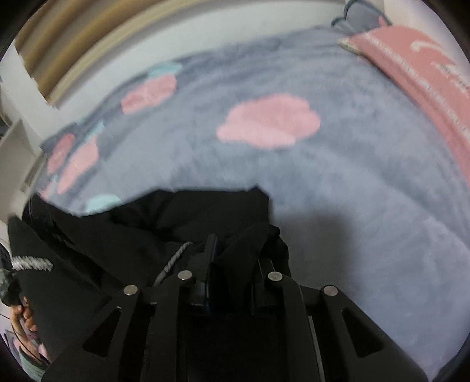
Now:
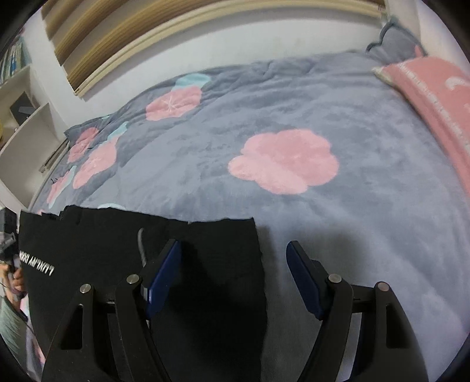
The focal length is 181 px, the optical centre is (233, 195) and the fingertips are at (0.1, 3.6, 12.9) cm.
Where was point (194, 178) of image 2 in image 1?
[185, 150]
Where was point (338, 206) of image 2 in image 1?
[327, 151]
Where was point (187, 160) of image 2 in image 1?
[175, 138]
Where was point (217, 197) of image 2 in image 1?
[213, 161]
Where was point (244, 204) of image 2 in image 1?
[240, 162]
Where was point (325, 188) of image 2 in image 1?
[312, 139]
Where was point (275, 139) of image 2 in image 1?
[257, 106]
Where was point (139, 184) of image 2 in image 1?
[128, 171]
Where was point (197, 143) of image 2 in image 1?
[181, 121]
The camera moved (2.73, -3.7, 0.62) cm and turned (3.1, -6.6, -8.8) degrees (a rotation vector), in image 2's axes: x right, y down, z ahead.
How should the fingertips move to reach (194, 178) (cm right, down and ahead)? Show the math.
Match in image 1: (185, 150)
Lens distortion: too large to triangulate
Estimated depth ≈ 27.6 cm
Right of the camera ≈ -6.1 cm
Down from the camera ≈ -2.6 cm
Offset = (right, down, depth) − fingertips = (-6.1, -2.6, 27.6) − (0.1, 3.6, 12.9) = (-6.2, -6.2, 14.7) cm
Between the fingers? no
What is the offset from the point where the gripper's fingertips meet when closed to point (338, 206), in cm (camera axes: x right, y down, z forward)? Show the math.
Match in image 1: (327, 151)
Lens distortion: too large to triangulate
Estimated depth ≈ 18.4 cm
Right of the camera ≈ 12.2 cm
Down from the camera ≈ 1.3 cm
Offset = (right, down, depth) − fingertips = (12.2, 1.3, 18.4) − (0.1, 3.6, 12.9) = (12.1, -2.3, 5.5) cm
Between the fingers? no
